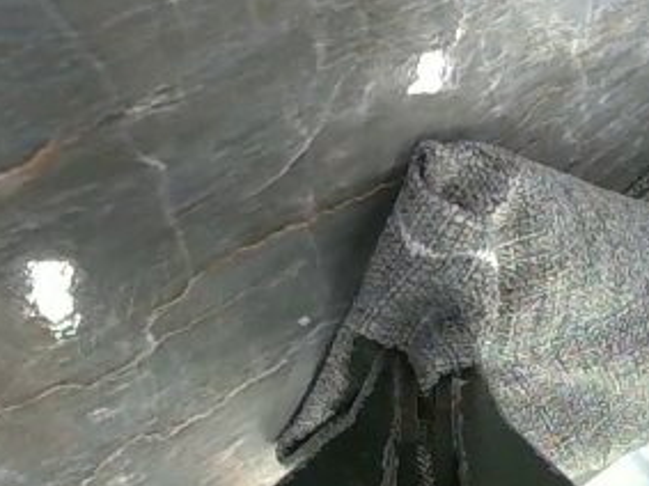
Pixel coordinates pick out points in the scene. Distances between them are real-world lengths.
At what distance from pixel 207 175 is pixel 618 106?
0.09m

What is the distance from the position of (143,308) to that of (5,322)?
0.059 feet

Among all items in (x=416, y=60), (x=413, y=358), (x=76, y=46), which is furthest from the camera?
(x=413, y=358)

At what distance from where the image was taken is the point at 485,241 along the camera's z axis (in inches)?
5.12

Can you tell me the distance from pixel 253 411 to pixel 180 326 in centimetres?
3.7

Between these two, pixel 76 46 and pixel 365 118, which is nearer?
pixel 76 46

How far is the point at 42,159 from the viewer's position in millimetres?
89

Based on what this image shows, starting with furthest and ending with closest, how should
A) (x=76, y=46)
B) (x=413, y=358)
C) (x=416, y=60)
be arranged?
(x=413, y=358), (x=416, y=60), (x=76, y=46)

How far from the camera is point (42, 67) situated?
0.08m

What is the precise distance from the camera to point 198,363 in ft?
0.44

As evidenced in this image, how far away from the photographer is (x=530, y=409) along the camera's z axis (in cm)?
15.8

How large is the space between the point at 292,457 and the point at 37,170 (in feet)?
0.34

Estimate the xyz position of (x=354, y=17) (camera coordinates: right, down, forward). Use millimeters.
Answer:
(3, -25, 100)

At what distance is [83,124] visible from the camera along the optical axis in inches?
3.52

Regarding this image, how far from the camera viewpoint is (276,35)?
0.313ft

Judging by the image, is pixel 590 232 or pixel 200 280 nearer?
pixel 200 280

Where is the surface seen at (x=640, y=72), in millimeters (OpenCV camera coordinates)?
(55, -30, 152)

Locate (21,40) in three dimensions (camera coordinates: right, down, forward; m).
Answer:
(-0.025, -0.017, 0.079)

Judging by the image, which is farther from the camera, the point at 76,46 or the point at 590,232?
the point at 590,232

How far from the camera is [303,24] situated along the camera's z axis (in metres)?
0.10

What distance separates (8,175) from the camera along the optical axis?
88 mm

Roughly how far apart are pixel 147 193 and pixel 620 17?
7.8cm

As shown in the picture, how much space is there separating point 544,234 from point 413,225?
24 millimetres
